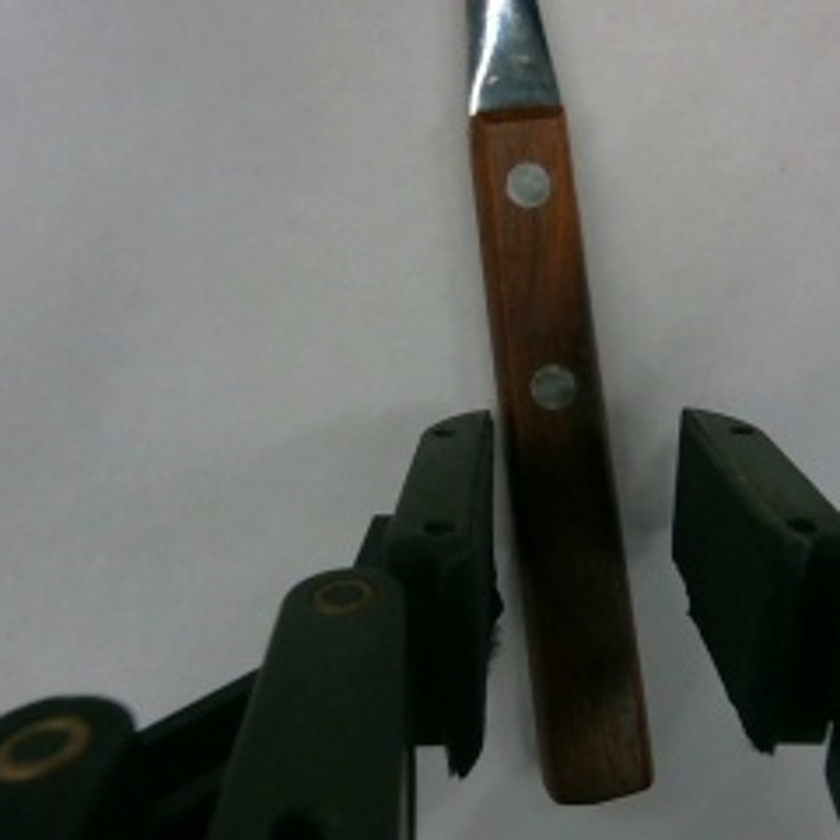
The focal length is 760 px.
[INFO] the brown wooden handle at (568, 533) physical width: 1.3cm
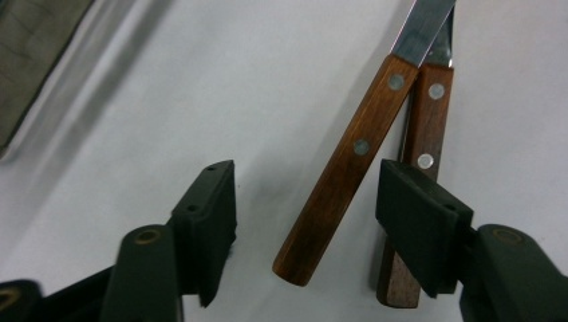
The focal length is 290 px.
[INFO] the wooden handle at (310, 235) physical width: 1.5cm
